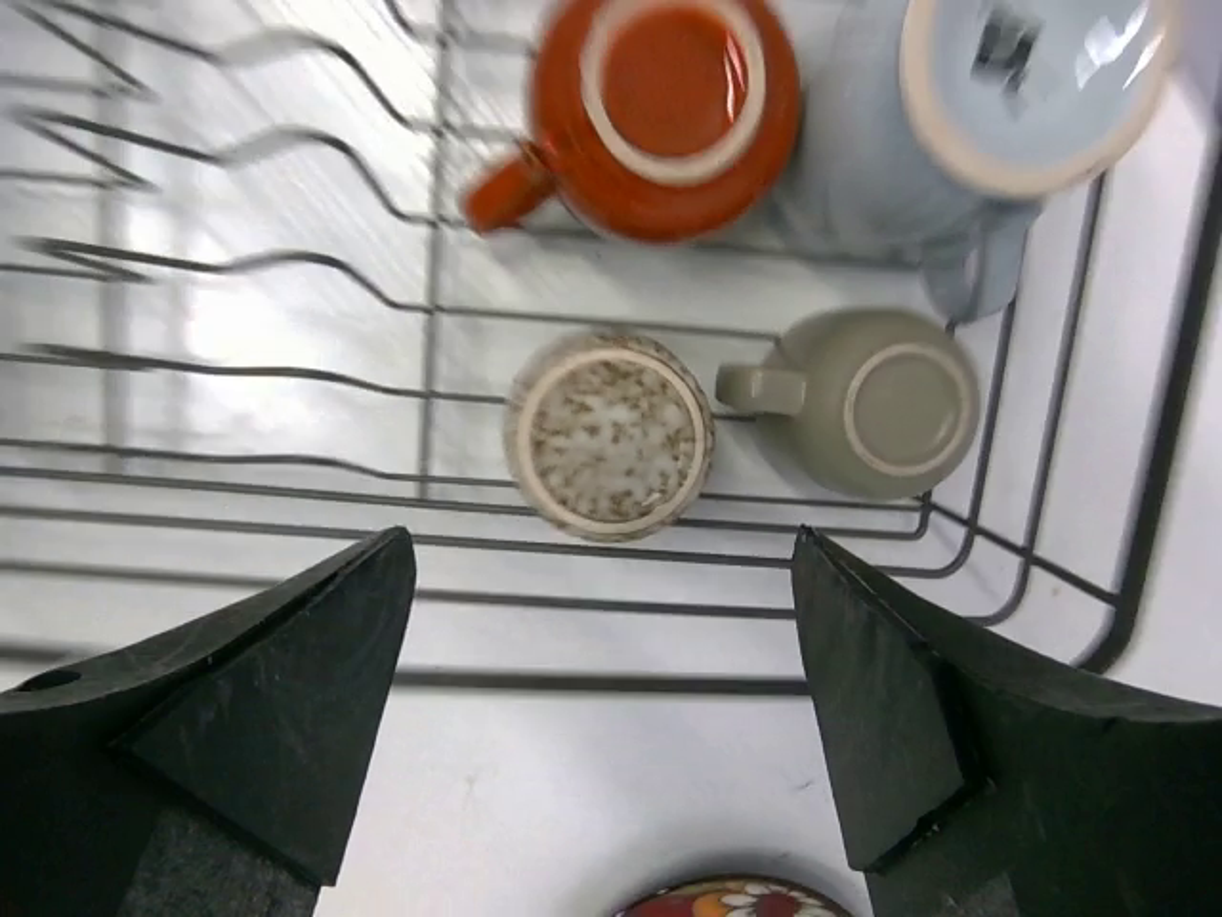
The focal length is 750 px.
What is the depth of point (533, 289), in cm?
28.2
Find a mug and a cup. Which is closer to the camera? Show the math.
Mug: pixel (663, 100), depth ≈ 19.7 cm
Cup: pixel (608, 419), depth ≈ 23.0 cm
Comparison: 19.7 < 23.0
Closer: mug
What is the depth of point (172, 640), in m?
0.090
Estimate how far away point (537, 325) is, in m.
0.285
